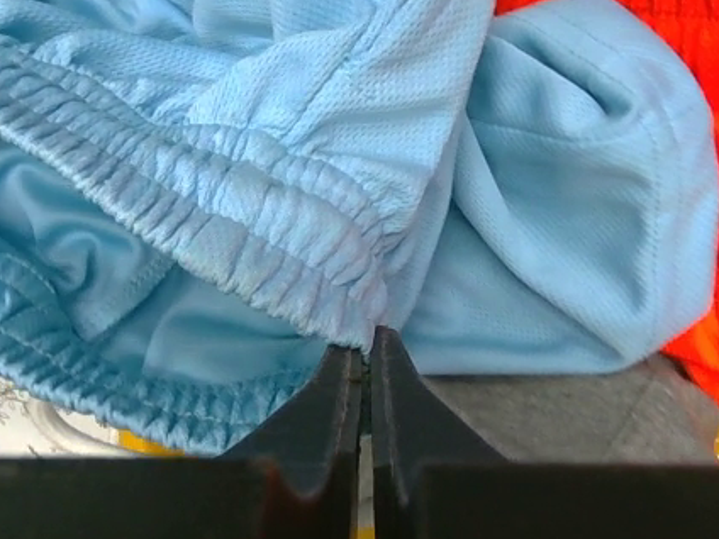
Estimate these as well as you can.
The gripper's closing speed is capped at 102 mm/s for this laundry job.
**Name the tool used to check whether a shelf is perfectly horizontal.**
A spirit level

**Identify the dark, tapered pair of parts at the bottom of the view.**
Gripper fingers

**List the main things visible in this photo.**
Light blue garment, red fabric, grey surface, dark gripper jaws

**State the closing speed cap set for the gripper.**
The gripper's closing speed is capped at 102 mm/s.

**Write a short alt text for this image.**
A dark gripper pinches the gathered edge of a light blue garment.

**I'm trying to tell which is farther from the camera, point (451, 392) or the gathered elastic waistband at pixel (222, 211).**
Of point (451, 392) and the gathered elastic waistband at pixel (222, 211), the one farther from the camera is point (451, 392).

